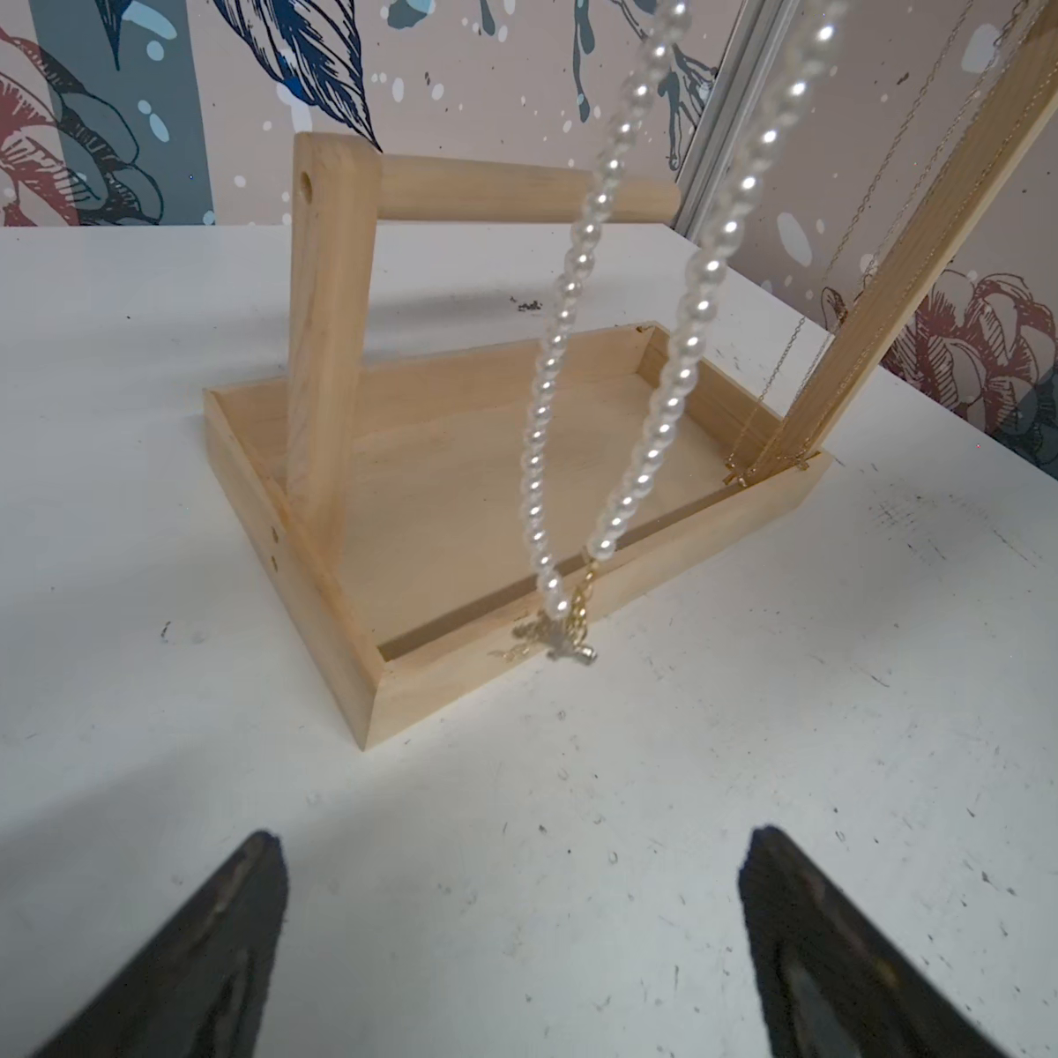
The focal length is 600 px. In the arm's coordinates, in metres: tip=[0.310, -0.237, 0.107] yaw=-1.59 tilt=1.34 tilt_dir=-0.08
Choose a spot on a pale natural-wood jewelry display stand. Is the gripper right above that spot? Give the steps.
Pale natural-wood jewelry display stand: pixel (394, 597)
Where the gripper would land: (419, 1012)
Gap right in the image ≈ -0.026 m
Gap up in the image ≈ 0.127 m
Image right, in the arm's axes = (cos(yaw), sin(yaw)) = (cos(-1.59), sin(-1.59)) = (-0.019, -1.000)
Image up, in the arm's axes = (-sin(yaw), cos(yaw)) = (1.000, -0.019)
Move = gap right * image right + gap up * image up = -0.026 * (-0.019, -1.000) + 0.127 * (1.000, -0.019) = (0.127, 0.024) m
New position = tip + move = (0.310, -0.237) + (0.127, 0.024) = (0.437, -0.213) m
Distance to move = sqrt(0.127^2 + 0.024^2) = 0.129 m
Lined up (within 0.02 m)? 0.129 >= 0.02, so no
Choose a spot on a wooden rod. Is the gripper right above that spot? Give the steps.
Wooden rod: pixel (894, 299)
Where the gripper would land: (419, 1012)
Gap right in the image ≈ 0.181 m
Gap up in the image ≈ 0.243 m
Image right, in the arm's axes = (cos(yaw), sin(yaw)) = (cos(-1.59), sin(-1.59)) = (-0.019, -1.000)
Image up, in the arm's axes = (-sin(yaw), cos(yaw)) = (1.000, -0.019)
Move = gap right * image right + gap up * image up = 0.181 * (-0.019, -1.000) + 0.243 * (1.000, -0.019) = (0.240, -0.186) m
New position = tip + move = (0.310, -0.237) + (0.240, -0.186) = (0.550, -0.423) m
Distance to move = sqrt(0.240^2 + (-0.186)^2) = 0.304 m
Lined up (within 0.02 m)? 0.304 >= 0.02, so no
